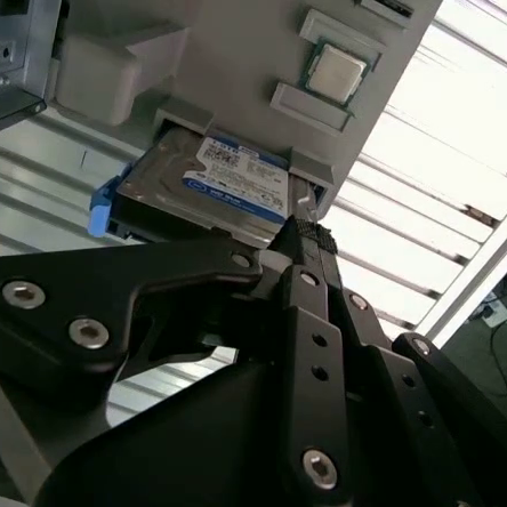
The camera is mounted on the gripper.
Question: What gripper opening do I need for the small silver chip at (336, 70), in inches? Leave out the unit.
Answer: 1.3

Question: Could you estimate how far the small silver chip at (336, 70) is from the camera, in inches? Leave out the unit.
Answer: 11.7

